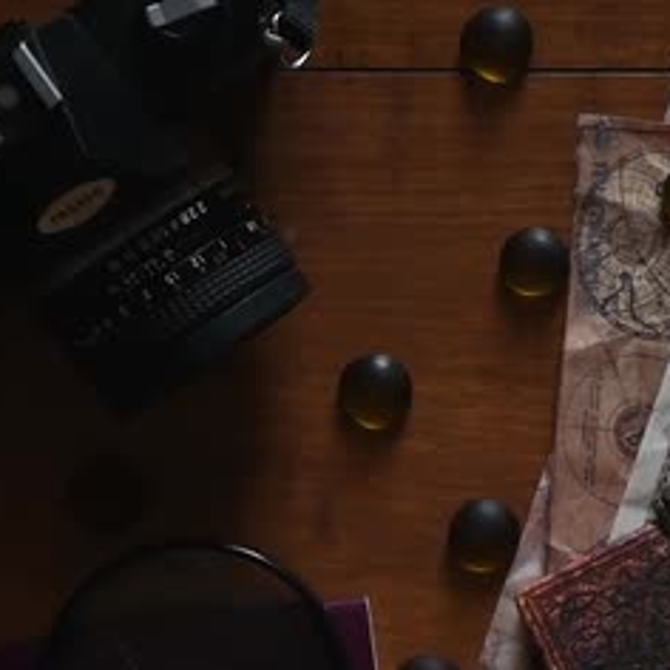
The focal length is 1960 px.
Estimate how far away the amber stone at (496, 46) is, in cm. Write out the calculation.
Endpoints: (496, 5), (496, 86)
Real span ~ 3.3 cm
Apparent span = 86 - 5 = 81 px
Distance from the camera = focal length * real span / apparent span = 1960 * 3.3 / 81 = 79.9 cm
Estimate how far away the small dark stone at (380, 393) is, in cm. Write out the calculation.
Endpoints: (375, 352), (375, 434)
Real span ~ 3.3 cm
Apparent span = 434 - 352 = 82 px
Distance from the camera = focal length * real span / apparent span = 1960 * 3.3 / 82 = 78.9 cm
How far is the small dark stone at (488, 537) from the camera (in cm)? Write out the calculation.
Endpoints: (484, 498), (484, 576)
Real span ~ 3.2 cm
Apparent span = 576 - 498 = 78 px
Distance from the camera = focal length * real span / apparent span = 1960 * 3.2 / 78 = 80.4 cm
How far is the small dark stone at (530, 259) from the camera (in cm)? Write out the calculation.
Endpoints: (534, 226), (534, 300)
Real span ~ 3.0 cm
Apparent span = 300 - 226 = 74 px
Distance from the camera = focal length * real span / apparent span = 1960 * 3.0 / 74 = 79.5 cm
